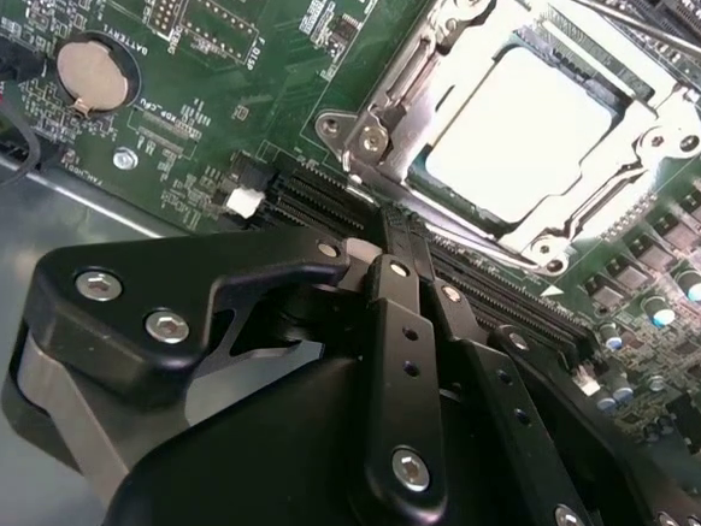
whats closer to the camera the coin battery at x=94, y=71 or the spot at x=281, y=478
The spot at x=281, y=478.
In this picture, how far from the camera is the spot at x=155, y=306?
Roughly 7.3 cm from the viewpoint.
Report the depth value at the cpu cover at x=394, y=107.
Looks like 13.7 cm.
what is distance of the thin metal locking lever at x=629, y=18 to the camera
It's 12.2 cm away.
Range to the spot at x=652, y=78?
The depth is 13.1 cm.
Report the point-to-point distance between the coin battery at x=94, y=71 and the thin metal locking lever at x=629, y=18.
It's about 14.7 cm.
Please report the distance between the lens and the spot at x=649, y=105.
Around 13.4 cm.
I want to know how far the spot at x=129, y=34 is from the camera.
Close to 13.6 cm.
